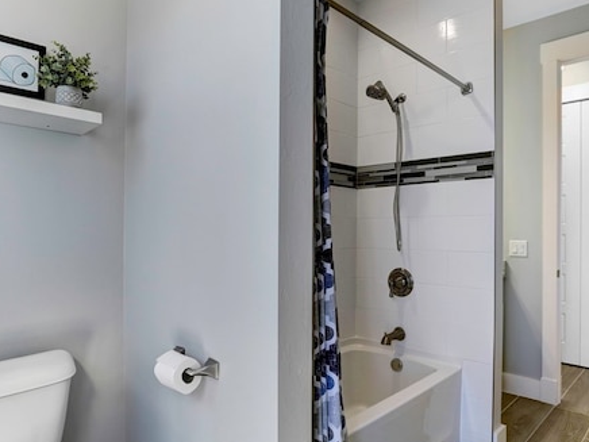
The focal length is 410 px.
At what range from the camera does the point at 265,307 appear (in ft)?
3.31

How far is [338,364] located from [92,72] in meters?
1.37

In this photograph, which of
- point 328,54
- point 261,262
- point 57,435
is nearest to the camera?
point 261,262

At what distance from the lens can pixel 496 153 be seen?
209 cm

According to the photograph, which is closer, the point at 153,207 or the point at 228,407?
the point at 228,407

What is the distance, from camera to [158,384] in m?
1.42

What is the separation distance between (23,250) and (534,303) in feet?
9.72

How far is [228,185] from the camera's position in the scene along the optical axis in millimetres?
1127

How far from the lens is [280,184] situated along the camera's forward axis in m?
0.99

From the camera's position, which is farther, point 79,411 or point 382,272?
point 382,272

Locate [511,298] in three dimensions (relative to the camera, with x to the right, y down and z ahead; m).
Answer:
(1.54, 0.55, 2.90)

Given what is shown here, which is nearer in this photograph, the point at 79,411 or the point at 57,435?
the point at 57,435

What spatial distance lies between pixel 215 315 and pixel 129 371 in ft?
2.22

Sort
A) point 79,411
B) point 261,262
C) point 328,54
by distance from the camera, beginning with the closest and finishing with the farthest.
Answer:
point 261,262, point 79,411, point 328,54

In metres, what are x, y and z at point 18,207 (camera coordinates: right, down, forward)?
(-0.93, -0.04, 1.37)

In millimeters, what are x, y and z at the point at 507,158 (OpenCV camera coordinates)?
(1525, -443, 2953)

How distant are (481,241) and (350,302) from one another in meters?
0.89

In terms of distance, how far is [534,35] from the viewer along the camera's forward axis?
113 inches

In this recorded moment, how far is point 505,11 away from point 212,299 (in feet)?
9.36

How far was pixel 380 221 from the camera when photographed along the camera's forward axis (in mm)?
2536

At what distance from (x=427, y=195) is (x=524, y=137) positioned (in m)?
1.10

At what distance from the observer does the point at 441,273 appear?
225 centimetres

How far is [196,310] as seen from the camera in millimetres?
1244
